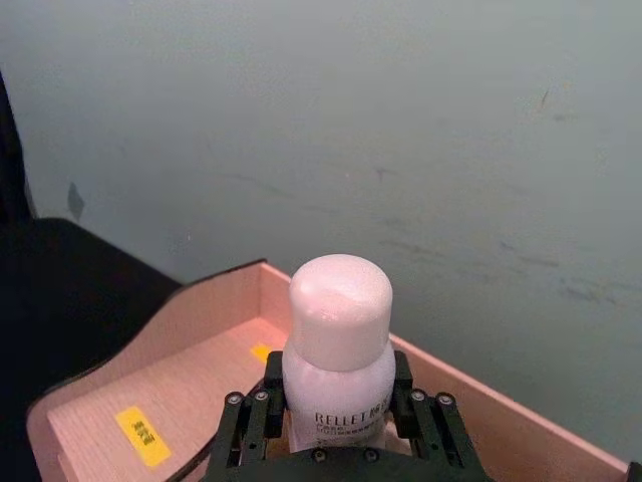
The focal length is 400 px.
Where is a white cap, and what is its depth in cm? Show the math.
Position in the image: (339, 291)
Edges: (341, 254), (341, 371)
Size in the image = 371 - 254 = 117 px
Physical size ≈ 3.7 cm
Distance = focal length · physical size / size in the image = 400 · 3.7 / 117 = 12.6 cm
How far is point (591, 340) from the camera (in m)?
0.27
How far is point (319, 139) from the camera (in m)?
0.36
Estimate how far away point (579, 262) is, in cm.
26.2
